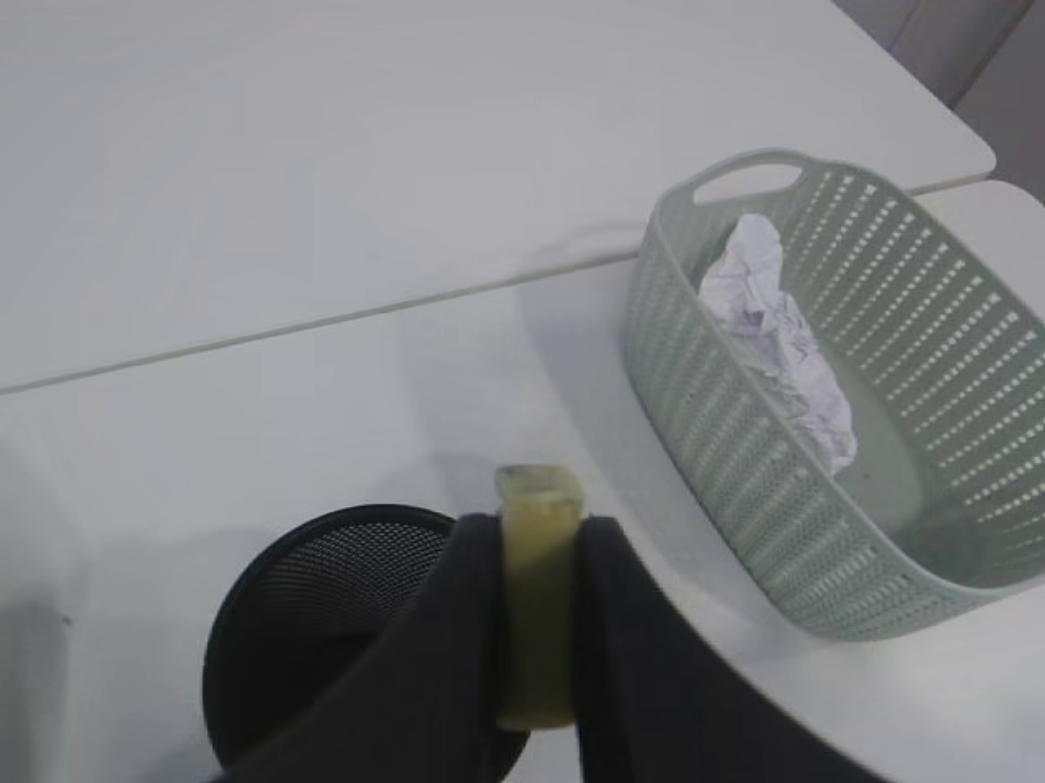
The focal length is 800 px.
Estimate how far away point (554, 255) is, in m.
0.452
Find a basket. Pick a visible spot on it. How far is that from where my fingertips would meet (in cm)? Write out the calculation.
Where the fingertips would meet: pixel (537, 576), depth ~ 12.0 cm
Basket: pixel (768, 490), depth ~ 30.8 cm
Ahead = object depth - fingertip depth = 30.8 - 12.0 = 18.8 cm
Right of the fingertips ~ 9.2 cm
Down from the fingertips ~ 1.6 cm
Distance = sqrt(ahead**2 + right**2 + down**2) = sqrt(18.8**2 + 9.2**2 + 1.6**2) = 21.0 cm
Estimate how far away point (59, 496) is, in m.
0.311
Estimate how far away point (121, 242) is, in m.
0.395
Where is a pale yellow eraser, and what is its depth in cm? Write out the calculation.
Pixel: (538, 620)
Edges: (541, 465), (542, 729)
Size in pixels = sqrt((542 - 541)**2 + (729 - 465)**2) = 264 px
Real size ~ 3.6 cm
Depth = focal length * real size / size in pixels = 800 * 3.6 / 264 = 10.9 cm
